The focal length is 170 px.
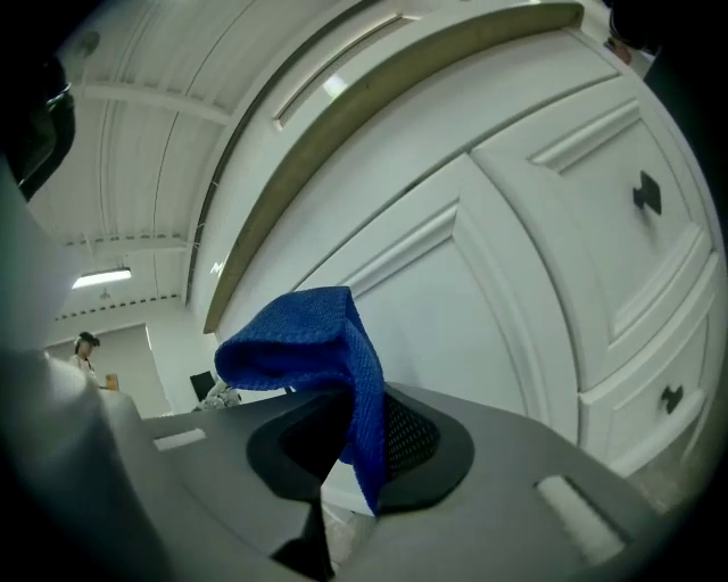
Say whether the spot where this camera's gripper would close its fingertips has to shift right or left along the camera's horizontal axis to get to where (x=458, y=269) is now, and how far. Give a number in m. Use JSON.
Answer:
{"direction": "right", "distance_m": 0.077}

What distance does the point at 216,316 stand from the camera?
329mm

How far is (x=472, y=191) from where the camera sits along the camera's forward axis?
103 millimetres

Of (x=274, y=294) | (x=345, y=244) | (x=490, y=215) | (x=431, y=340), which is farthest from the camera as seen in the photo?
(x=274, y=294)

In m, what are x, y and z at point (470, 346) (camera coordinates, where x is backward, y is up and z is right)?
(-0.120, -0.042, 0.083)

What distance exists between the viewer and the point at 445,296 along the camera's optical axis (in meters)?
0.13

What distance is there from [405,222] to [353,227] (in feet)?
0.16

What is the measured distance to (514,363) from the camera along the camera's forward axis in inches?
4.09

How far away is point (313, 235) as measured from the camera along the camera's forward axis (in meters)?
0.18

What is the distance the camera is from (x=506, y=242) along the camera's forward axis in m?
0.10

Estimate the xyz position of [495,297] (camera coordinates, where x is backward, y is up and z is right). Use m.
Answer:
(-0.108, -0.003, 0.095)

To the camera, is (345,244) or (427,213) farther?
(345,244)

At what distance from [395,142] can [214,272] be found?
33.3 cm

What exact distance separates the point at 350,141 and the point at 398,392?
0.714 feet

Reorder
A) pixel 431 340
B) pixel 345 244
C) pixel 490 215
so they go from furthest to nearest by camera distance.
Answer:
pixel 345 244 > pixel 431 340 > pixel 490 215

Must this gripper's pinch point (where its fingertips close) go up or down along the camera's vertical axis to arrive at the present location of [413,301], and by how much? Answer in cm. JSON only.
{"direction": "up", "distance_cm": 4.6}

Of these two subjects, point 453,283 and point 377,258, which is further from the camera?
point 377,258

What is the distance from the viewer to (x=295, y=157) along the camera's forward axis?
0.455 ft

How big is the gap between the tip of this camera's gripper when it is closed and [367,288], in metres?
0.08

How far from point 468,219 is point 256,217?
0.22 metres

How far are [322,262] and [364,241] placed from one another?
0.173ft

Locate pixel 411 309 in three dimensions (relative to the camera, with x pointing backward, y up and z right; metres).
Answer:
(-0.140, -0.014, 0.038)

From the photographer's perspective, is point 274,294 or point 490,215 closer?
point 490,215

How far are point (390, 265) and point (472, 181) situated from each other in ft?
0.30

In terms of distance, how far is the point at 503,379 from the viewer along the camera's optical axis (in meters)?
0.11

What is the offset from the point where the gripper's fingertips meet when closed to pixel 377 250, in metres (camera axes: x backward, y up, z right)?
(-0.039, 0.090, 0.017)

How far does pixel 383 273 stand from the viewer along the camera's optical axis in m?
0.15
